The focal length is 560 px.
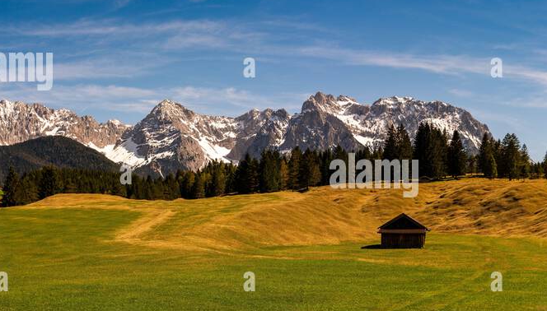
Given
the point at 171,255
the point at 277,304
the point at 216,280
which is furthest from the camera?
the point at 171,255

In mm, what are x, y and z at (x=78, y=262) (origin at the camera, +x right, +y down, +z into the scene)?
(-21284, 12207, 66712)

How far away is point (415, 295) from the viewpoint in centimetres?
4363

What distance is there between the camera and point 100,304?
135 ft

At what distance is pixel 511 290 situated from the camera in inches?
1812

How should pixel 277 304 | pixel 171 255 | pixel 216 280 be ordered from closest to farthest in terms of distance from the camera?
pixel 277 304, pixel 216 280, pixel 171 255

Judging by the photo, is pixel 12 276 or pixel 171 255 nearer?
pixel 12 276

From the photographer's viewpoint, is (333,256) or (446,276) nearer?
(446,276)

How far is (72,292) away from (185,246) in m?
34.1

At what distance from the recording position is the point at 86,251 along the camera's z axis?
75865 mm

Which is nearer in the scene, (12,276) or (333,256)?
(12,276)

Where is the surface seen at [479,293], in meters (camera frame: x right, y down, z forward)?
(17.44, 11.65, 44.84)

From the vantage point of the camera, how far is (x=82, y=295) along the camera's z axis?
4431cm

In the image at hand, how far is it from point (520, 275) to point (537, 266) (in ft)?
27.0

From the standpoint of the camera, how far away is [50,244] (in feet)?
267

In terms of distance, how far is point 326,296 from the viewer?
43602 mm

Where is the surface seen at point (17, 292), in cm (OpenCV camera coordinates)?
(-1912, 1062, 4614)

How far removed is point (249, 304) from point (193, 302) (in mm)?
4159

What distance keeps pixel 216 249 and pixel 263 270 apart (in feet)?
69.7

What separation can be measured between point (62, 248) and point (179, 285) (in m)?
35.3

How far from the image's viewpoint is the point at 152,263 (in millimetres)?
64255

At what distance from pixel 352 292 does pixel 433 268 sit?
1866 centimetres

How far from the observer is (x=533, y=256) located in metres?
72.5
